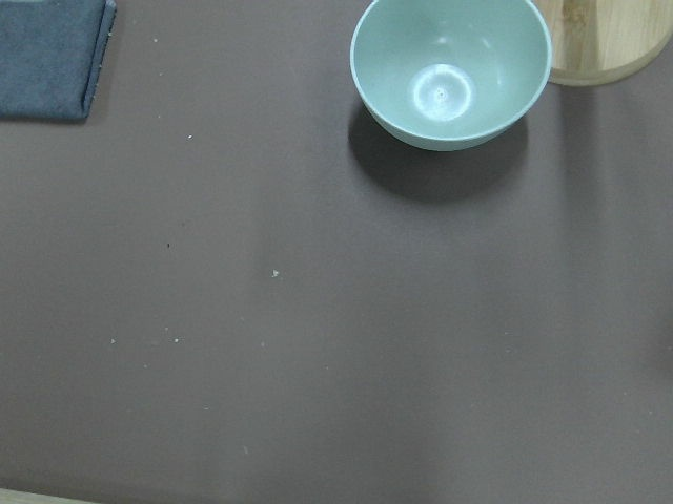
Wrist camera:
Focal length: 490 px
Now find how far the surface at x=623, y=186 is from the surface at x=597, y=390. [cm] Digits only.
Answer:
14.7
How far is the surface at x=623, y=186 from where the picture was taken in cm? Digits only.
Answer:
35.2
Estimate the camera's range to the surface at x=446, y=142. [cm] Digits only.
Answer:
32.3
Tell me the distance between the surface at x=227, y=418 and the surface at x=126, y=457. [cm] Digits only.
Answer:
7.8
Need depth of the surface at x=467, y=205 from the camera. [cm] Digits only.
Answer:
36.2
